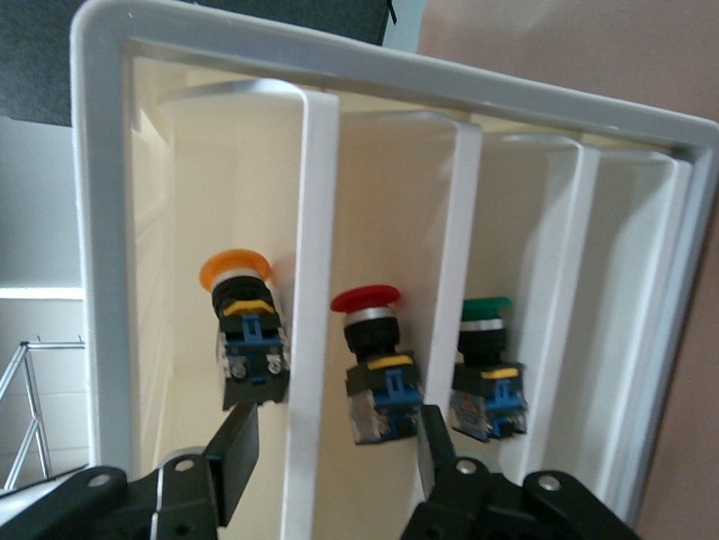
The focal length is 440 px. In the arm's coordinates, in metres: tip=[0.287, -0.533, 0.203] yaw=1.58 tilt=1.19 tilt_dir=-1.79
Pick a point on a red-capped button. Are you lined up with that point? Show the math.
Red-capped button: pixel (366, 302)
Going straight down, the gripper lands at: (690, 396)
Offset right in the image ≈ -0.046 m
Offset up in the image ≈ 0.055 m
Image right, in the arm's axes = (cos(yaw), sin(yaw)) = (cos(1.58), sin(1.58)) = (-0.009, 1.000)
Image up, in the arm's axes = (-sin(yaw), cos(yaw)) = (-1.000, -0.009)
Move = offset right × image right + offset up × image up = -0.046 × (-0.009, 1.000) + 0.055 × (-1.000, -0.009) = (-0.055, -0.046) m
New position = tip + move = (0.287, -0.533) + (-0.055, -0.046) = (0.232, -0.579) m
Distance to move = √((-0.055)² + (-0.046)²) = 0.072 m
Lined up (within 0.02 m)? 0.072 ≥ 0.02, so no
